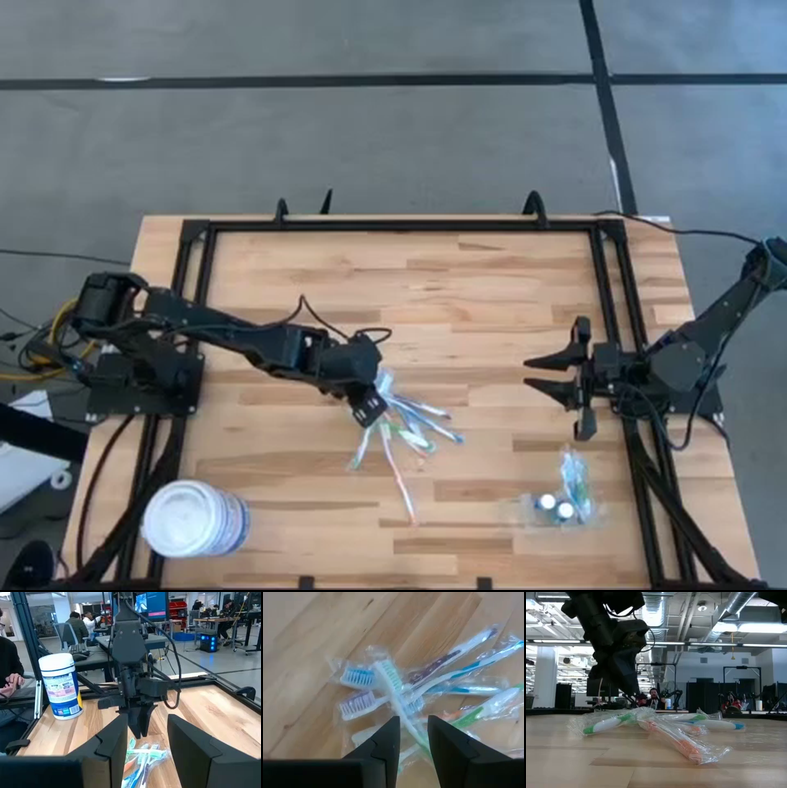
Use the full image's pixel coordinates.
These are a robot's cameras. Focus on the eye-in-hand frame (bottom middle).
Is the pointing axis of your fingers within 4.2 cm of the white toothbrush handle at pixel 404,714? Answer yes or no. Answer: yes
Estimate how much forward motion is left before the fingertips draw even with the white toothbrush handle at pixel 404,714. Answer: approx. 4.4 cm
